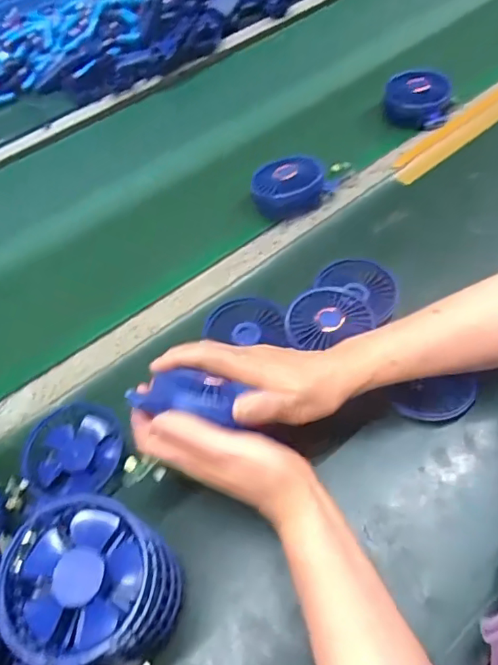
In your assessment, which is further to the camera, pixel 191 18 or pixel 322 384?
pixel 191 18

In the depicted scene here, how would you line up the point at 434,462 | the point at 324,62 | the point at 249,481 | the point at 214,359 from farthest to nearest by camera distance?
the point at 324,62
the point at 434,462
the point at 214,359
the point at 249,481

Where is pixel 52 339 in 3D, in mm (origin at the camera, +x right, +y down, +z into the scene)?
(-269, 10, 703)

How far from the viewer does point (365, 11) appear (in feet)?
3.268

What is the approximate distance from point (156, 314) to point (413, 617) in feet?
1.200

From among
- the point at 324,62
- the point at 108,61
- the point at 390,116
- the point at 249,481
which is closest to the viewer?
the point at 249,481

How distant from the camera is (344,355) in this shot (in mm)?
409

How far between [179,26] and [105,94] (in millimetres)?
183

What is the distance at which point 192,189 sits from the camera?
0.712 meters

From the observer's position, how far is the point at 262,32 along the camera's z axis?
92.3 centimetres

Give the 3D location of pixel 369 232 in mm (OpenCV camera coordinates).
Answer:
(141, -117, 602)

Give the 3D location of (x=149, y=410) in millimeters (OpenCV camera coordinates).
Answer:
(-72, 57, 372)

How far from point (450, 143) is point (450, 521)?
1.644 ft

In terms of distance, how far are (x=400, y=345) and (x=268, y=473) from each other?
0.496ft

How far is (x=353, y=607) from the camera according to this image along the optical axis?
33.9 centimetres

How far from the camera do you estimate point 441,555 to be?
40.4 cm

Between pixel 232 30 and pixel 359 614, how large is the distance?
3.140ft

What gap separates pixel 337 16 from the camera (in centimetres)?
97.4

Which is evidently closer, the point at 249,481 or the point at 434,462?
the point at 249,481

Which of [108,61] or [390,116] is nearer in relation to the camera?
[390,116]

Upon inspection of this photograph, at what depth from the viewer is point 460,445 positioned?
0.456m

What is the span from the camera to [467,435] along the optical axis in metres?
0.459

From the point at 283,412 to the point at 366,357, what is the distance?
8.3cm
